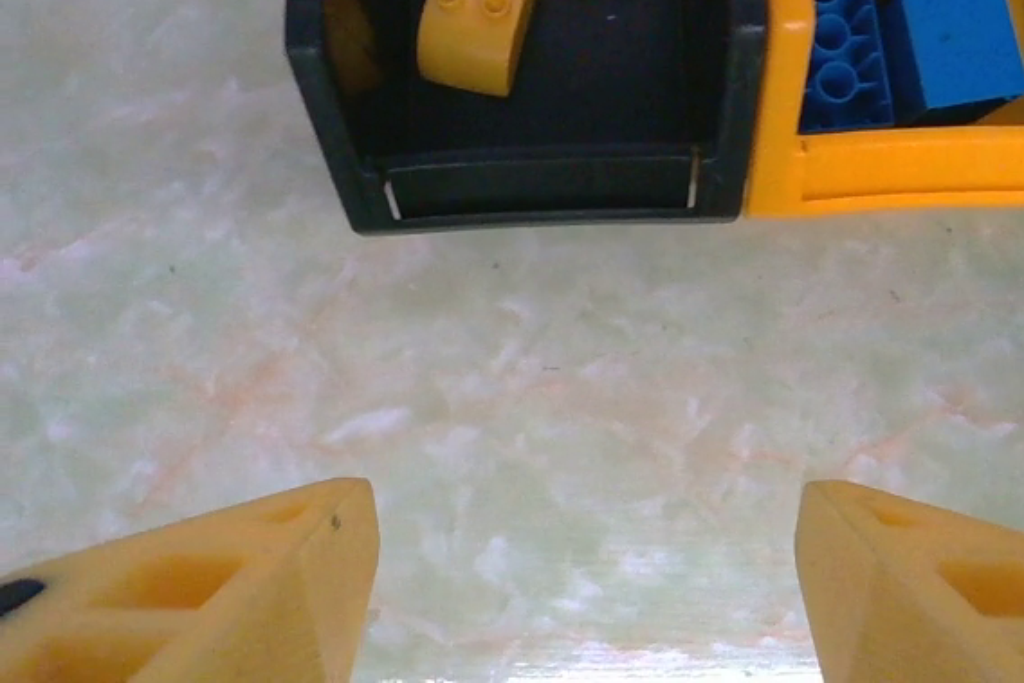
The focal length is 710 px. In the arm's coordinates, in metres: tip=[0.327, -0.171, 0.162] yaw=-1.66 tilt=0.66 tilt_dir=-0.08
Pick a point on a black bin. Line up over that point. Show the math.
Black bin: at (626, 116)
Going straight down, the gripper lands at: (588, 404)
Error right in the image: about 0.011 m
Error up in the image: about 0.099 m
Image right, in the arm's axes = (cos(yaw), sin(yaw)) = (cos(-1.66), sin(-1.66)) = (-0.089, -0.996)
Image up, in the arm's axes = (-sin(yaw), cos(yaw)) = (0.996, -0.089)
Move = error right * image right + error up * image up = 0.011 * (-0.089, -0.996) + 0.099 * (0.996, -0.089) = (0.098, -0.020) m
Goal = tip + move = (0.327, -0.171) + (0.098, -0.020) = (0.425, -0.191) m
Length of the move = sqrt(0.098^2 + (-0.020)^2) = 0.100 m
Lined up to begin with (within 0.02 m)? 0.100 >= 0.02, so no
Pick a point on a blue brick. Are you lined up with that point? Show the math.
Blue brick: at (956, 65)
Going straight down, the gripper lands at: (588, 404)
Error right in the image: about 0.110 m
Error up in the image: about 0.105 m
Image right, in the arm's axes = (cos(yaw), sin(yaw)) = (cos(-1.66), sin(-1.66)) = (-0.089, -0.996)
Image up, in the arm's axes = (-sin(yaw), cos(yaw)) = (0.996, -0.089)
Move = error right * image right + error up * image up = 0.110 * (-0.089, -0.996) + 0.105 * (0.996, -0.089) = (0.095, -0.119) m
Goal = tip + move = (0.327, -0.171) + (0.095, -0.119) = (0.422, -0.290) m
Length of the move = sqrt(0.095^2 + (-0.119)^2) = 0.152 m
Lined up (within 0.02 m)? 0.152 >= 0.02, so no
